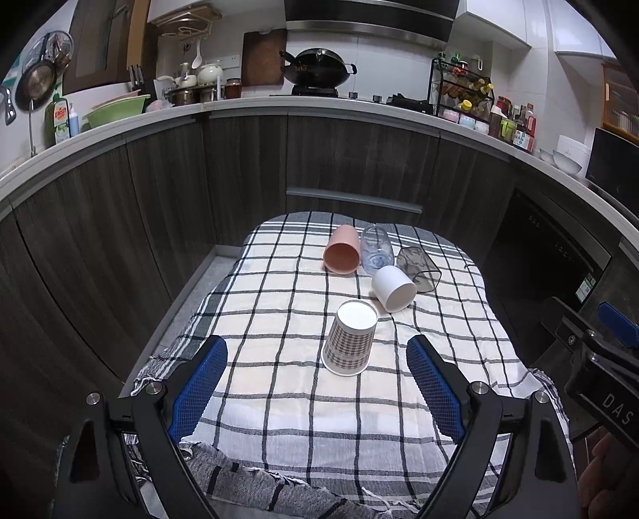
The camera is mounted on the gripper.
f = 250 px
<question>How much farther than the checked cloth located at (280,399) is the grey cup located at (417,269) from the camera?</question>
<answer>19.4 cm.</answer>
<question>Quick one: depth of the white cup located at (393,287)?</question>
<answer>39.3 cm.</answer>
<question>What's the as-the-crow-flies distance from the surface at (382,422) to the paper cup located at (351,339)?</question>
<answer>12.4 cm.</answer>
<question>The paper cup located at (351,339) vs the pink cup located at (341,256), which is nearer the lens?</question>
<answer>The paper cup.</answer>
<question>distance camera the surface at (270,429)</question>
<answer>25.4 cm.</answer>
<question>How far is the surface at (275,416) from me, looking through this camera?</question>
<answer>26.9 cm.</answer>
<question>Checking: how far is the surface at (364,412) from my camera right now?</question>
<answer>28.0 cm.</answer>
